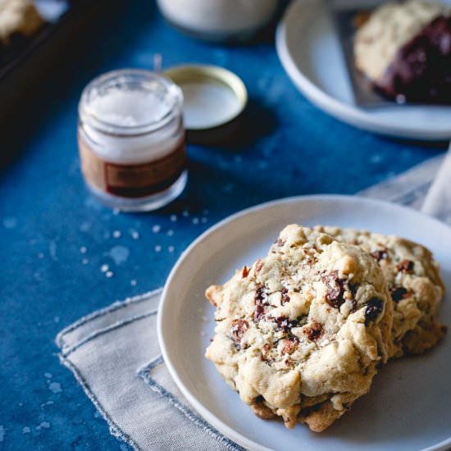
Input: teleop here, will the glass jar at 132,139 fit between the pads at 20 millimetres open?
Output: no
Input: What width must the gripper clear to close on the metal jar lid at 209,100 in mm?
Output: around 45 millimetres
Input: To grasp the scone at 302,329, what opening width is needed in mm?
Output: around 80 millimetres
